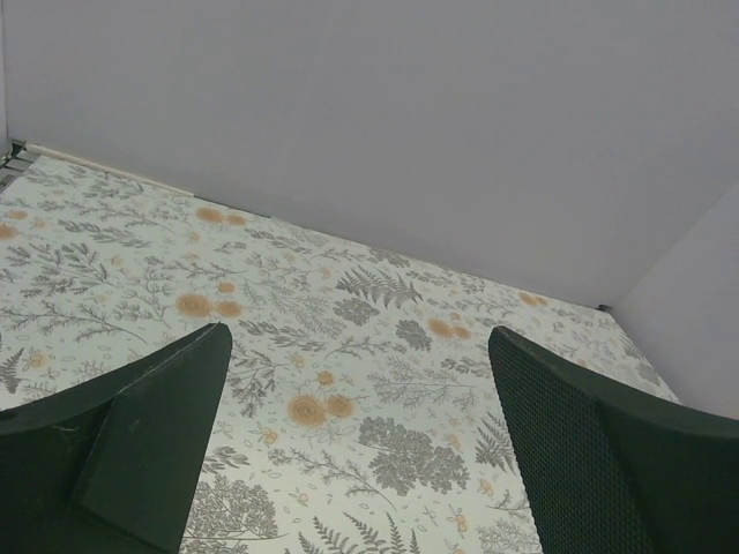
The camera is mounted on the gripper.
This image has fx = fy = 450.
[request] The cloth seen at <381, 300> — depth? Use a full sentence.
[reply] The photo places the cloth seen at <381, 300> at a depth of 68.4cm.
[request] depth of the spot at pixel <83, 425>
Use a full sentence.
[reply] The estimated depth of the spot at pixel <83, 425> from the camera is 7.3cm.
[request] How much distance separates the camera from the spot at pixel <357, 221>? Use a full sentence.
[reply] Measured from the camera, the spot at pixel <357, 221> is 80.5cm away.
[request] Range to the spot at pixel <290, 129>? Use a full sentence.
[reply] The camera is separated from the spot at pixel <290, 129> by 69.1cm.
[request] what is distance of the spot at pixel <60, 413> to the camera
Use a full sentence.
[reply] Along the camera's viewing axis, the spot at pixel <60, 413> is 7.5cm out.
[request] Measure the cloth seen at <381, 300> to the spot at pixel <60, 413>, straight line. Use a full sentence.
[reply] The vector from the cloth seen at <381, 300> to the spot at pixel <60, 413> has a length of 61.5cm.
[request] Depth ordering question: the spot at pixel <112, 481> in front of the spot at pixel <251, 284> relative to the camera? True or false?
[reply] True.
